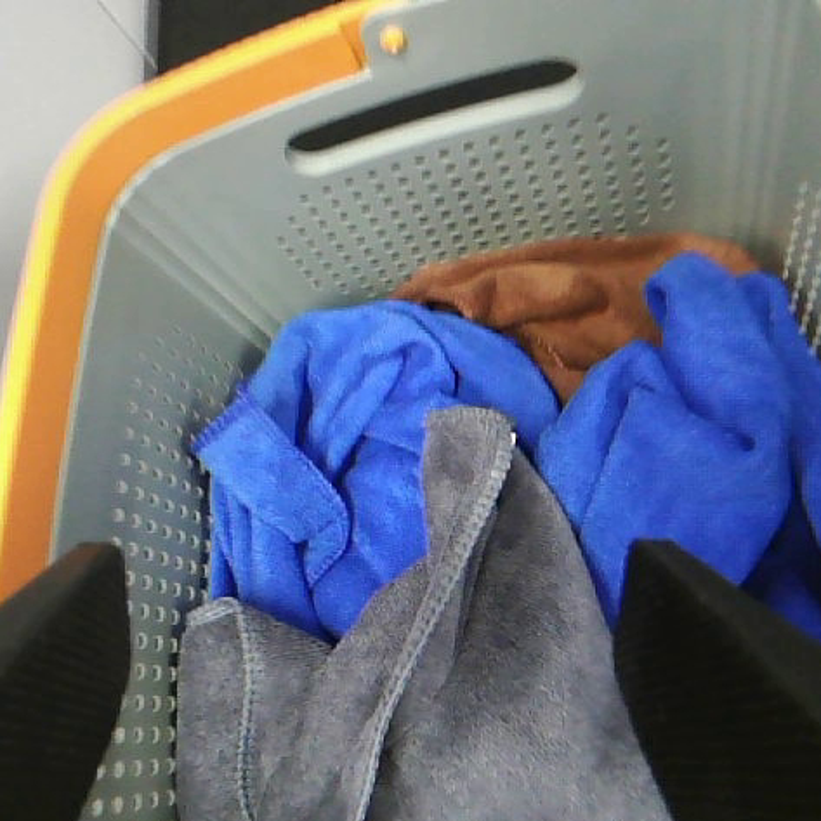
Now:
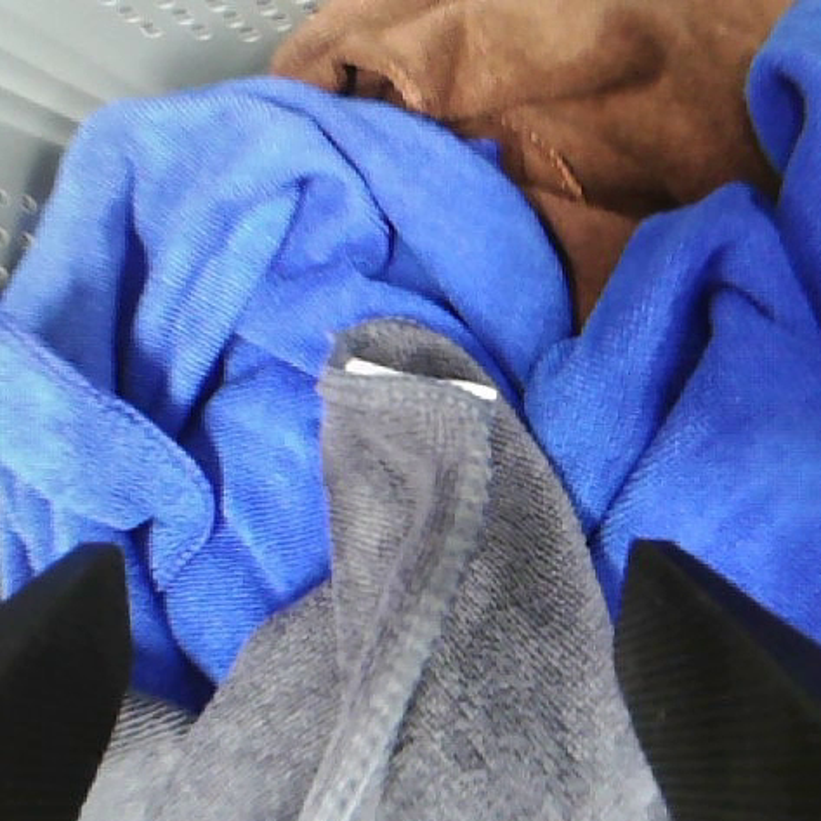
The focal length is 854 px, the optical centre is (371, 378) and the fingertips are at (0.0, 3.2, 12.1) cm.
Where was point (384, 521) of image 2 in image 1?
[455, 496]
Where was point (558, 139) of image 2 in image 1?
[552, 341]
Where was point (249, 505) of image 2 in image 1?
[369, 532]
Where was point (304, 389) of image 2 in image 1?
[406, 458]
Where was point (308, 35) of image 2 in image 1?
[408, 288]
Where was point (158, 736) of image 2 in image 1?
[313, 654]
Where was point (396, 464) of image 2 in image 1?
[462, 458]
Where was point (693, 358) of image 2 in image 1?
[619, 416]
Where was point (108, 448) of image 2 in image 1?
[293, 484]
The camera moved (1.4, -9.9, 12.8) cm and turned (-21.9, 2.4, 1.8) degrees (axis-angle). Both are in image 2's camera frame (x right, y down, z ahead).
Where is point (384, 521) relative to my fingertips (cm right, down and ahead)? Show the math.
In image 1: (455, 496)
Lens distortion: small
Corrected for the turn = (455, 496) rotated by (21.9, -2.4, -1.8) degrees = (418, 162)
Disparity in y = 162 − 521 = -359 px
Pixels from centre = 162 − 378 = -216 px
Depth = (focal length × move down − pixels from centre × move ahead) ÷ disparity = (854 × (-9.9) − (-216) × 12.8) ÷ (-359) = (-8454.6 − (-2764.8)) ÷ (-359) = -5689.8 ÷ (-359) = 15.8 cm
Right of the camera = (x − centre x) × depth ÷ focal length = (384 − 371) × 15.8 ÷ 854 = 0.2 cm
Down from the camera = (y − centre y) × depth ÷ focal length = (521 − 378) × 15.8 ÷ 854 = 2.6 cm
Offset = (right, down, depth) − fingertips = (0.2, 2.6, 15.8) − (0.0, 3.2, 12.1) = (0.2, -0.6, 3.7) cm
Would closing now pinch that exact spot? no
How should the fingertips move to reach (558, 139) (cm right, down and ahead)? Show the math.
In image 1: (552, 341)
Lens distortion: small
Corrected for the turn = (552, 341) rotated by (21.9, -2.4, -1.8) degrees = (523, -13)
Disparity in y = -13 − 139 = -152 px
Pixels from centre = -13 − 378 = -391 px
Depth = (focal length × move down − pixels from centre × move ahead) ÷ disparity = (854 × (-9.9) − (-391) × 12.8) ÷ (-152) = (-8454.6 − (-5004.8)) ÷ (-152) = -3449.8 ÷ (-152) = 22.7 cm
Right of the camera = (x − centre x) × depth ÷ focal length = (558 − 371) × 22.7 ÷ 854 = 5.0 cm
Down from the camera = (y − centre y) × depth ÷ focal length = (139 − 378) × 22.7 ÷ 854 = -6.4 cm
Offset = (right, down, depth) − fingertips = (5.0, -6.4, 22.7) − (0.0, 3.2, 12.1) = (5.0, -9.6, 10.6) cm
Would closing now pinch that exact spot? no
